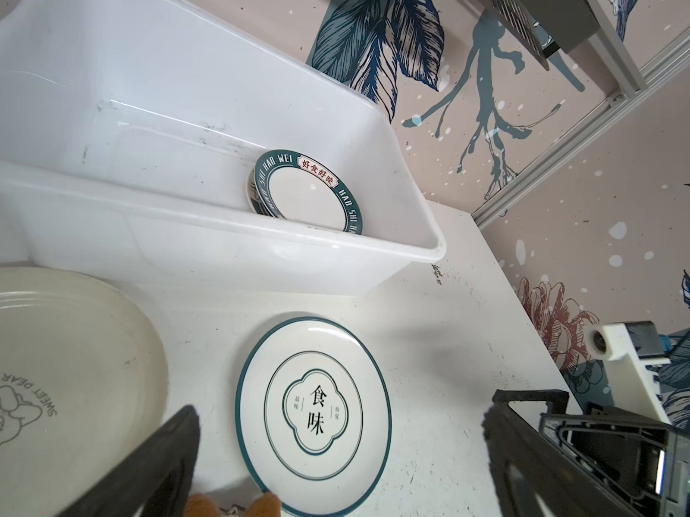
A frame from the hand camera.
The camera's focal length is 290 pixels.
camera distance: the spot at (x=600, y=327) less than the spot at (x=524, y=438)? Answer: No.
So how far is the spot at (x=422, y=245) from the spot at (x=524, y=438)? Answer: I'd say 30.8 cm.
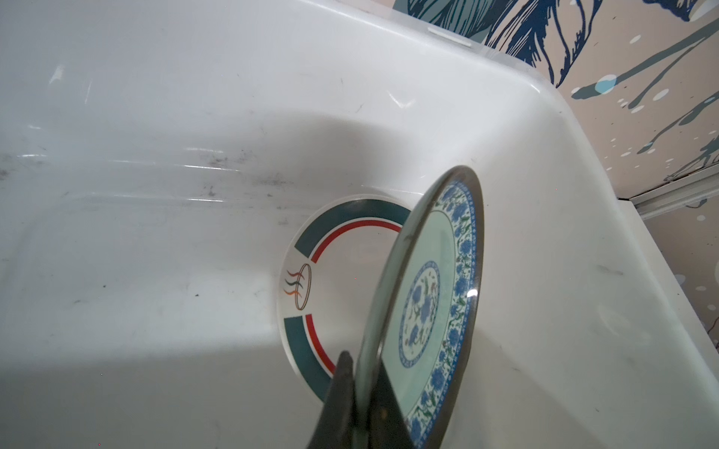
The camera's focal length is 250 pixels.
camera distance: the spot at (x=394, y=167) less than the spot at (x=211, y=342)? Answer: No.
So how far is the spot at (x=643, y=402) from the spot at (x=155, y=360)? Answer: I'd say 29.4 cm.
